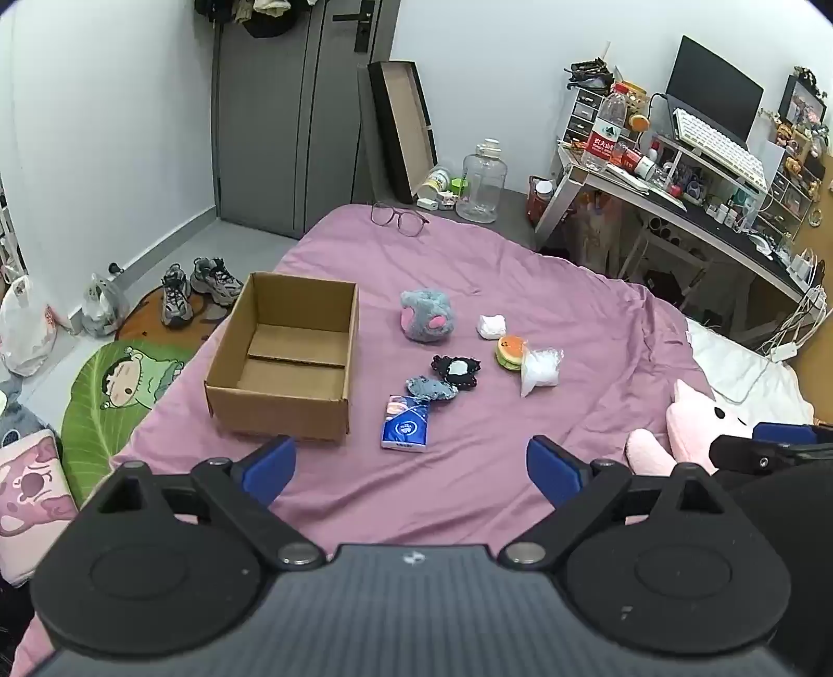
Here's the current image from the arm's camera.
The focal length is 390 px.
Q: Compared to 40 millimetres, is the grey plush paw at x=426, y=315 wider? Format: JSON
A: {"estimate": true}
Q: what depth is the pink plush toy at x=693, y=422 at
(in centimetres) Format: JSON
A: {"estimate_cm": 47.1}
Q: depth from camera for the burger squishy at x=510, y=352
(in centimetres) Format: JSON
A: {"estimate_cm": 55.3}
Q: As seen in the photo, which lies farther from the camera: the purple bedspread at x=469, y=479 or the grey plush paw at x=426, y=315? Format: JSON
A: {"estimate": "grey plush paw"}
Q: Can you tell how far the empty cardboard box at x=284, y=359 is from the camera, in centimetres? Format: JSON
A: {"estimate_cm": 51.4}
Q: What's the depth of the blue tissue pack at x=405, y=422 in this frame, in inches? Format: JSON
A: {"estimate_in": 18.2}
